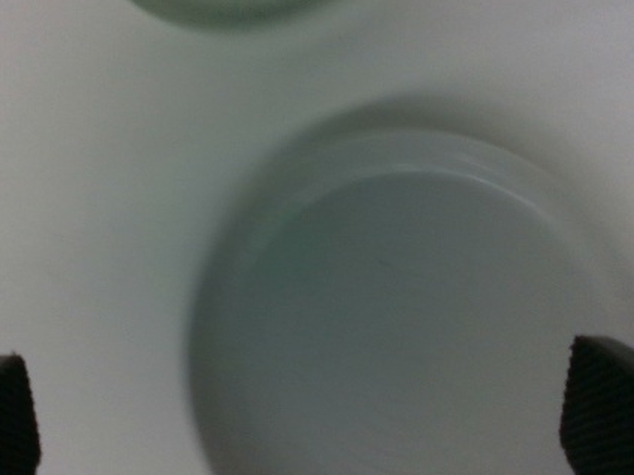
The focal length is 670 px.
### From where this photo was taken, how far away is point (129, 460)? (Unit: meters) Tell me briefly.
From where the picture was taken, point (129, 460) is about 0.300 m away.

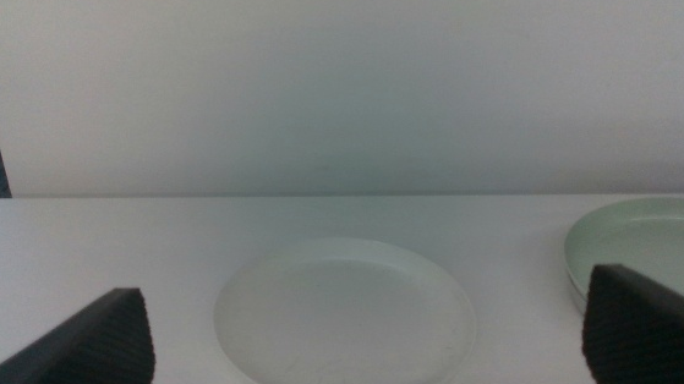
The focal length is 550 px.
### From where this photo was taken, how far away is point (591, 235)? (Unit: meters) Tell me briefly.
From where the picture was taken, point (591, 235) is about 0.527 m away.

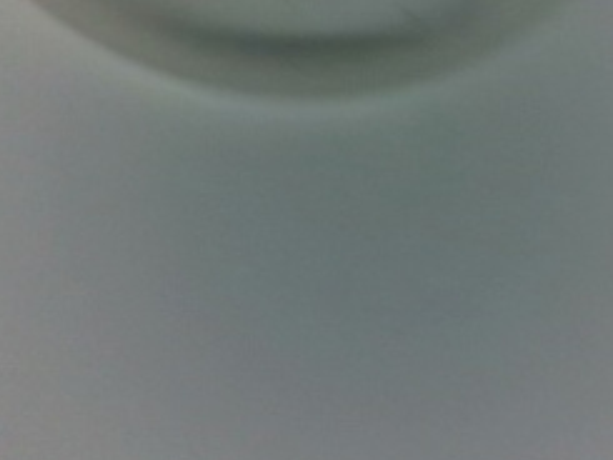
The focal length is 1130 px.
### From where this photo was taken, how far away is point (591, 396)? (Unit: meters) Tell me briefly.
From where the picture was taken, point (591, 396) is about 0.271 m away.

